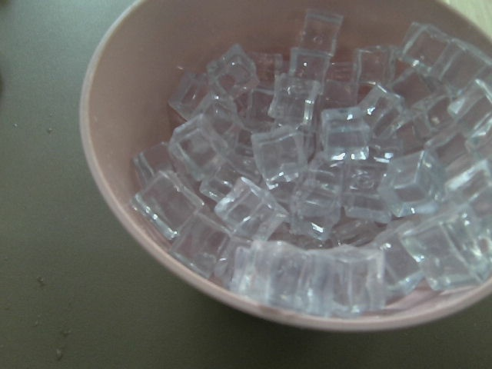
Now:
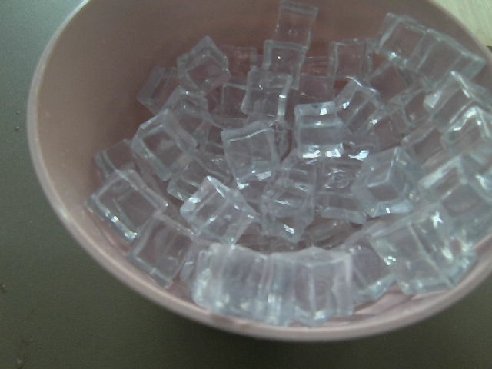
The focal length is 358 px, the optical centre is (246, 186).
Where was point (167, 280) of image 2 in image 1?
[204, 274]
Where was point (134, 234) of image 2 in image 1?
[174, 232]
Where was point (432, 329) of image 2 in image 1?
[452, 326]
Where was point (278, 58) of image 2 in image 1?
[304, 64]
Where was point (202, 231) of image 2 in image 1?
[237, 229]
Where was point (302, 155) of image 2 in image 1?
[329, 158]
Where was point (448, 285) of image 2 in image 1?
[478, 281]
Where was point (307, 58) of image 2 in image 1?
[331, 64]
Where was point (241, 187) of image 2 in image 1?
[270, 187]
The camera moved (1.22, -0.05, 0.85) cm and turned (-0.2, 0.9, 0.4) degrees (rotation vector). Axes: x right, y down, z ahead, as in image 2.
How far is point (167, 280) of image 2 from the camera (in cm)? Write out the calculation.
Same point in image 1: (204, 274)
Lens distortion: small
With the camera's turn undone = (204, 274) rotated by (0.2, -0.9, -0.4) degrees = (199, 273)
Disparity in x = 199 − 167 = 32 px
Pixels from centre = 199 − 246 = -47 px
Depth = (focal length × move right − pixels from centre × move ahead) ÷ disparity = (358 × 1.22 − (-47) × 0.85) ÷ 32 = (436.76 − (-39.95)) ÷ 32 = 476.71 ÷ 32 = 14.9 cm
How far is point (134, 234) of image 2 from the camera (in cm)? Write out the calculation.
Same point in image 1: (174, 232)
Lens distortion: small
With the camera's turn undone = (174, 232) rotated by (0.2, -0.9, -0.4) degrees = (168, 231)
Disparity in x = 168 − 134 = 34 px
Pixels from centre = 168 − 246 = -78 px
Depth = (focal length × move right − pixels from centre × move ahead) ÷ disparity = (358 × 1.22 − (-78) × 0.85) ÷ 34 = (436.76 − (-66.3)) ÷ 34 = 503.06 ÷ 34 = 14.8 cm
